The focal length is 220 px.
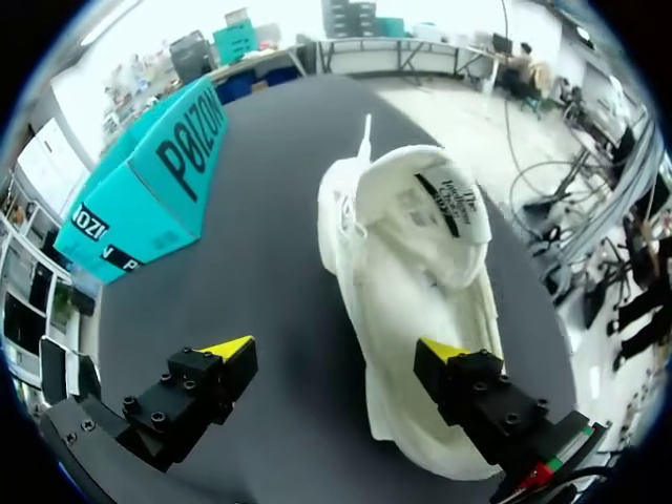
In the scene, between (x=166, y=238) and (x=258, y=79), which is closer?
(x=166, y=238)

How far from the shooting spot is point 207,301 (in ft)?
0.729

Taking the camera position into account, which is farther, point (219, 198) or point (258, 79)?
point (258, 79)

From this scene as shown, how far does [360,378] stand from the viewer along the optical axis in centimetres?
17.2

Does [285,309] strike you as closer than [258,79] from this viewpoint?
Yes

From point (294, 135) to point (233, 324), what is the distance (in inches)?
13.16

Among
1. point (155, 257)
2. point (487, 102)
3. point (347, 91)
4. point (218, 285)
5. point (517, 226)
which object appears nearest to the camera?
point (218, 285)

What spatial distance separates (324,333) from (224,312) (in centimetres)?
11.4

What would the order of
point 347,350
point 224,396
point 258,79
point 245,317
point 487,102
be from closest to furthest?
point 224,396, point 347,350, point 245,317, point 258,79, point 487,102

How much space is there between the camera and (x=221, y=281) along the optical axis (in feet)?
0.764

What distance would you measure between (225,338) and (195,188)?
224 millimetres

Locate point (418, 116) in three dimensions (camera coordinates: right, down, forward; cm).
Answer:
(78.4, -136.1, 171.5)

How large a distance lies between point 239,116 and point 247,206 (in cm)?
38.0

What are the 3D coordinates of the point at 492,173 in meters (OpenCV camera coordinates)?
(1.191, -0.640, 1.299)

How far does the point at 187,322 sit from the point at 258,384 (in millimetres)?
118

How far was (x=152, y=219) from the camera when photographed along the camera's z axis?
0.203m

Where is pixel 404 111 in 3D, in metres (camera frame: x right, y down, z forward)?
(0.666, -1.429, 1.763)

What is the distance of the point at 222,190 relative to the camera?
0.312 m

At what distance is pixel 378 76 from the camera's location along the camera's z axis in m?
2.274

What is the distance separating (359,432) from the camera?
0.484 ft

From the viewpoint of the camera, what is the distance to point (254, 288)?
22.5 centimetres

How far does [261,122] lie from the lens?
1.364 ft

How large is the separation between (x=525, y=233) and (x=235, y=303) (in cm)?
102.0
